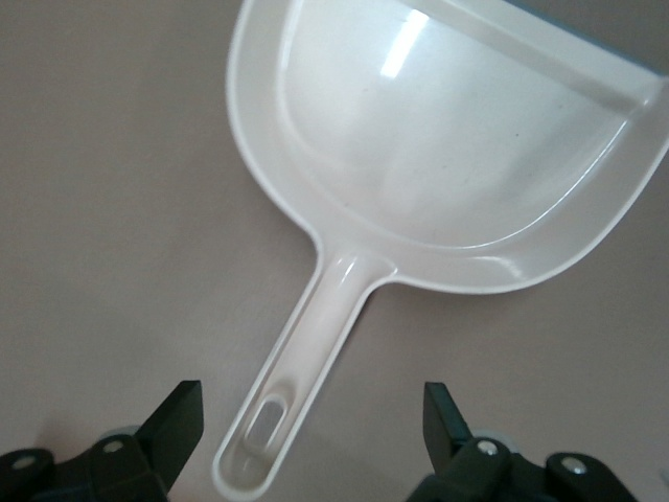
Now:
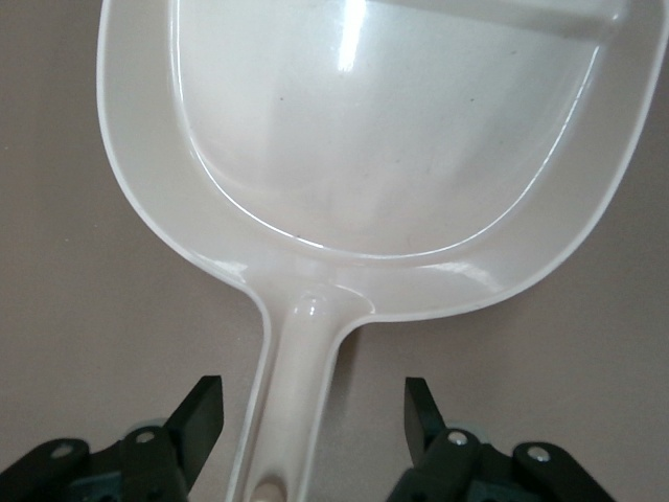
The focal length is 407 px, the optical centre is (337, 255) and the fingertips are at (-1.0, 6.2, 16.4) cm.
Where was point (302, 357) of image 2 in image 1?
[332, 296]
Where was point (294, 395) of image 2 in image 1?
[321, 323]
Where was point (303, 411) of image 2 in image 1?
[326, 338]
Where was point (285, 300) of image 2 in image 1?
[335, 251]
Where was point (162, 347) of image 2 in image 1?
[204, 266]
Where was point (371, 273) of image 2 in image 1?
[401, 248]
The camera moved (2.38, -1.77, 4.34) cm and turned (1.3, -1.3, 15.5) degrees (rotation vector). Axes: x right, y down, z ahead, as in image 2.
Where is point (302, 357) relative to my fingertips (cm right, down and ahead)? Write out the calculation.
In image 1: (332, 296)
Lens distortion: small
With the camera's turn undone = (332, 296) rotated by (-1.3, 1.3, -15.5) degrees = (354, 304)
Shift in y = 304 − 357 = -53 px
Pixels from centre = 304 − 255 = 49 px
Depth = (focal length × move down − pixels from centre × move ahead) ÷ shift = (407 × (-1.77) − 49 × 4.34) ÷ (-53) = (-720.39 − 212.66) ÷ (-53) = -933.05 ÷ (-53) = 17.6 cm
Right of the camera = (x − centre x) × depth ÷ focal length = (302 − 337) × 17.6 ÷ 407 = -1.5 cm
Down from the camera = (y − centre y) × depth ÷ focal length = (357 − 255) × 17.6 ÷ 407 = 4.4 cm
From the fingertips = (right, down, depth) − fingertips = (-1.5, 4.4, 17.6) − (-1.0, 6.2, 16.4) = (-0.5, -1.8, 1.2) cm
Between the fingers? maybe
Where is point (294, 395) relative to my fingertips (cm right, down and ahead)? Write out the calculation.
In image 1: (321, 323)
Lens distortion: small
With the camera's turn undone = (321, 323) rotated by (-1.3, 1.3, -15.5) degrees = (350, 333)
Shift in y = 333 − 395 = -62 px
Pixels from centre = 333 − 255 = 78 px
Depth = (focal length × move down − pixels from centre × move ahead) ÷ shift = (407 × (-1.77) − 78 × 4.34) ÷ (-62) = (-720.39 − 338.52) ÷ (-62) = -1058.91 ÷ (-62) = 17.1 cm
Right of the camera = (x − centre x) × depth ÷ focal length = (294 − 337) × 17.1 ÷ 407 = -1.8 cm
Down from the camera = (y − centre y) × depth ÷ focal length = (395 − 255) × 17.1 ÷ 407 = 5.9 cm
From the fingertips = (right, down, depth) − fingertips = (-1.8, 5.9, 17.1) − (-1.0, 6.2, 16.4) = (-0.8, -0.3, 0.7) cm
Between the fingers? maybe
